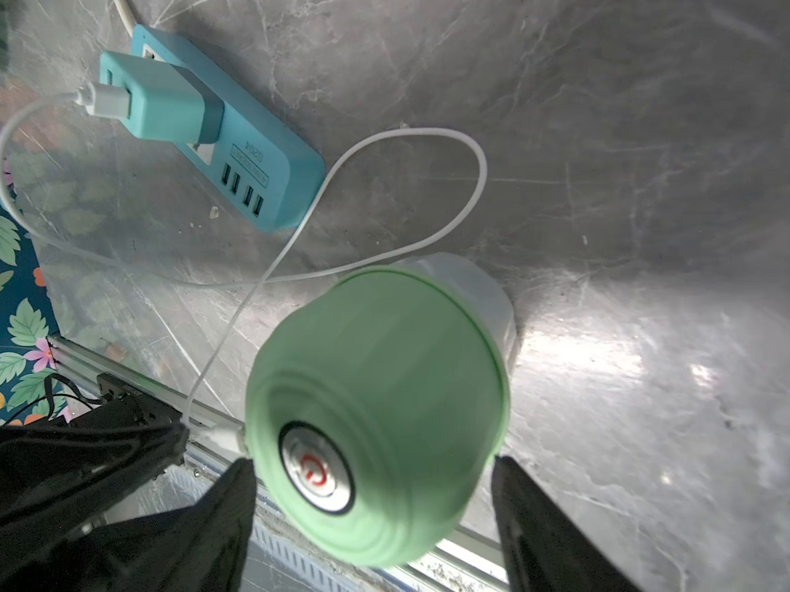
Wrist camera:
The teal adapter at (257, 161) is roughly 5.6 centimetres across.
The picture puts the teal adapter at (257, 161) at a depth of 19.4 centimetres.
